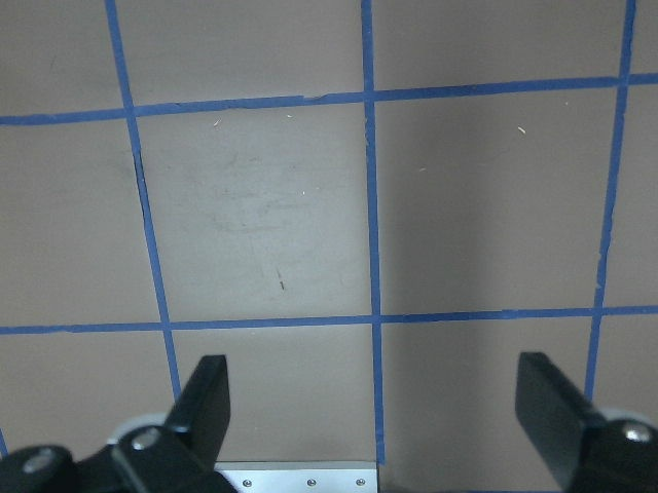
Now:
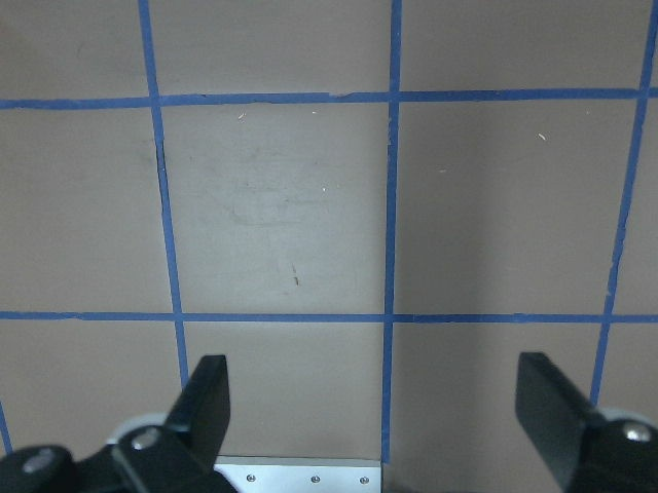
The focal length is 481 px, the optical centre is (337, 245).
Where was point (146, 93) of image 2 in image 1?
[121, 105]
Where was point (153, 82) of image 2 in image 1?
[127, 93]
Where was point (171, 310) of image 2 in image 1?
[158, 320]
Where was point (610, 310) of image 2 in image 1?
[600, 303]
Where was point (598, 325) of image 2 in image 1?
[589, 318]
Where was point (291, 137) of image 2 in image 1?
[268, 141]
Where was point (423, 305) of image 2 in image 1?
[410, 305]
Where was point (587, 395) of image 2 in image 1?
[583, 393]
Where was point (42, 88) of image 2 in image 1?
[18, 104]
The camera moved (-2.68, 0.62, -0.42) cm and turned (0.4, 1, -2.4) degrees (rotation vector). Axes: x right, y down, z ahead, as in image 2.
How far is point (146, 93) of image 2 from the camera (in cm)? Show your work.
Match in image 1: (121, 105)
Lens distortion: small
Without the rotation = (121, 105) rotated by (-0.4, -1, 2.4) degrees = (117, 98)
Parallax in x = 117 - 146 = -29 px
Pixels from centre = 117 - 337 = -220 px
Depth = (focal length * move right - pixels from centre * move ahead) / parallax = (481 * (-2.68) - (-220) * (-0.42)) / (-29) = (-1289.08 - 92.4) / (-29) = -1381.48 / (-29) = 47.6 cm
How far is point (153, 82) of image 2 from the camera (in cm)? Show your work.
Match in image 1: (127, 93)
Lens distortion: small
Without the rotation = (127, 93) rotated by (-0.4, -1, 2.4) degrees = (124, 87)
Parallax in x = 124 - 153 = -29 px
Pixels from centre = 124 - 337 = -213 px
Depth = (focal length * move right - pixels from centre * move ahead) / parallax = (481 * (-2.68) - (-213) * (-0.42)) / (-29) = (-1289.08 - 89.46) / (-29) = -1378.54 / (-29) = 47.5 cm
